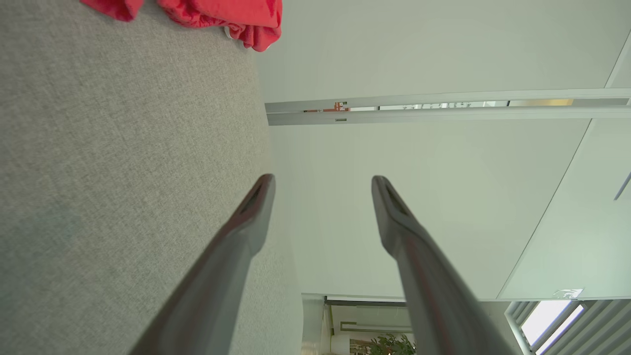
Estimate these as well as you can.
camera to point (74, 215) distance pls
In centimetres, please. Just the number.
11.6
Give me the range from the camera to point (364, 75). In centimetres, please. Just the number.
67.0
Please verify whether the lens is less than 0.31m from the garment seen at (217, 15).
yes
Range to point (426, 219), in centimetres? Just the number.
89.9
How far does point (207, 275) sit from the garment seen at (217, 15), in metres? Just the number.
0.194
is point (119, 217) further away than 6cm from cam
yes
